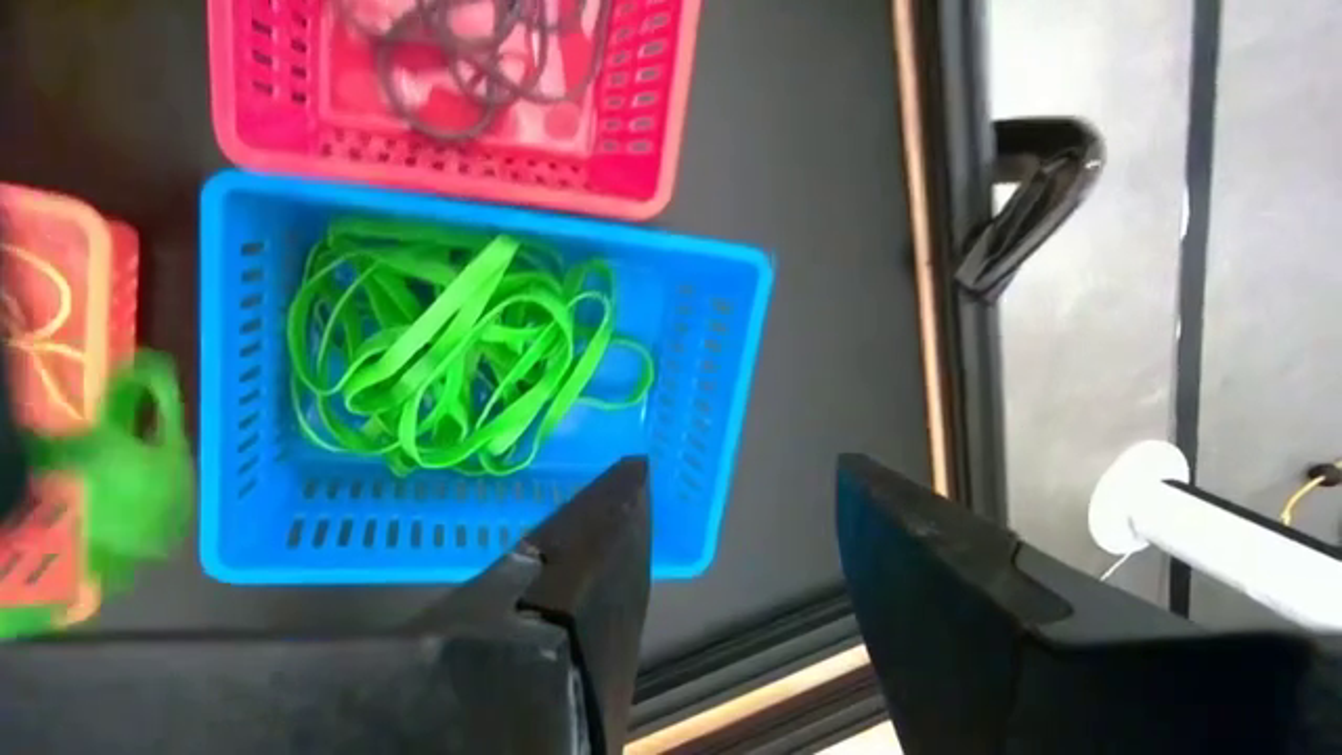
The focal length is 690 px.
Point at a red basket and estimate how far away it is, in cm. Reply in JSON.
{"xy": [305, 122], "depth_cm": 19.7}
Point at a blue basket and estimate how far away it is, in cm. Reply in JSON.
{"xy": [315, 521], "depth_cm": 21.3}
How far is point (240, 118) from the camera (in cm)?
16.1
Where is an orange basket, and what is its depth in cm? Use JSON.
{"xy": [53, 252], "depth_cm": 19.5}
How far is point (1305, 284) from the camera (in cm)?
157.7
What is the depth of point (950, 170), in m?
0.272
